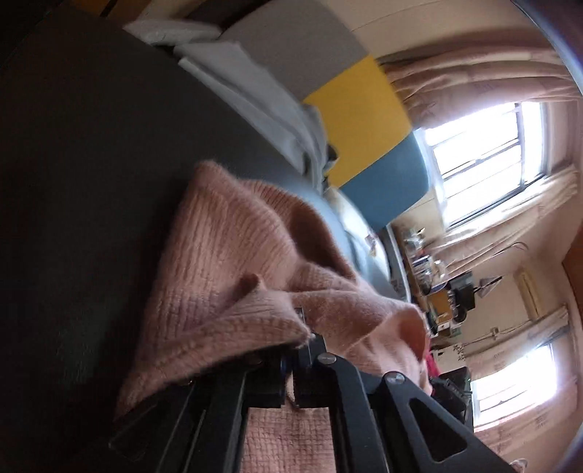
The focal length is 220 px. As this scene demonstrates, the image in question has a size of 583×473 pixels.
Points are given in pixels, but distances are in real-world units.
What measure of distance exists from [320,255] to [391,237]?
1.036 m

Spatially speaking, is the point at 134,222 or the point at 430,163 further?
the point at 430,163

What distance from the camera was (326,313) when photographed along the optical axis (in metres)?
0.130

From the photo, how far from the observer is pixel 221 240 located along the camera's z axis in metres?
0.112

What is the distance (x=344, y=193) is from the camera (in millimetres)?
911

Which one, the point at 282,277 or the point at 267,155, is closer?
the point at 282,277

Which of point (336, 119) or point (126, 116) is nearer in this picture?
point (126, 116)

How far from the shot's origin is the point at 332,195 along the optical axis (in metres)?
0.770

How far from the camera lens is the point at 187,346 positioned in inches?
2.60

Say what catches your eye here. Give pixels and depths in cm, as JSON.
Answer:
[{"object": "fuzzy pink knitted sweater", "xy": [233, 262], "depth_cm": 11.5}]

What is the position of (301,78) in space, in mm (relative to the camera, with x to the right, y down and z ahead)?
(45, -566, 573)

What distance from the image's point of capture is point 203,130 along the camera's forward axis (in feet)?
0.527

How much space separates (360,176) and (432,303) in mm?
1959

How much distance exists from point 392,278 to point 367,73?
0.877 m

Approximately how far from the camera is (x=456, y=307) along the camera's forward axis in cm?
214.3

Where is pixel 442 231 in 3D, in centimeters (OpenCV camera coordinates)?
(130.1, -15.6, 155.4)

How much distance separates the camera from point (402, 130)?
0.734 m

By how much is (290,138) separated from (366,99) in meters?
0.416
